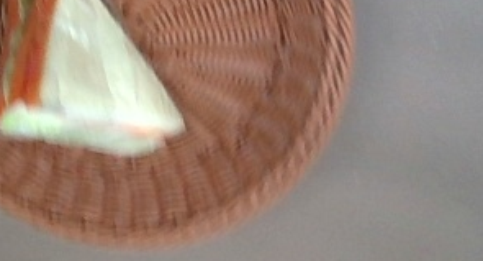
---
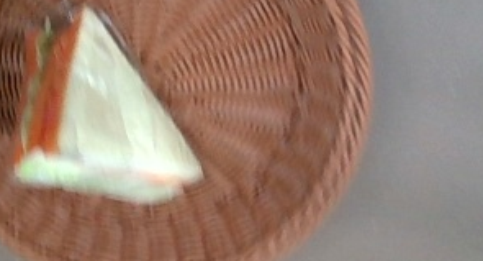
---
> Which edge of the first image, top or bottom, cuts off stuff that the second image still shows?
top
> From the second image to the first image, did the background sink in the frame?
no
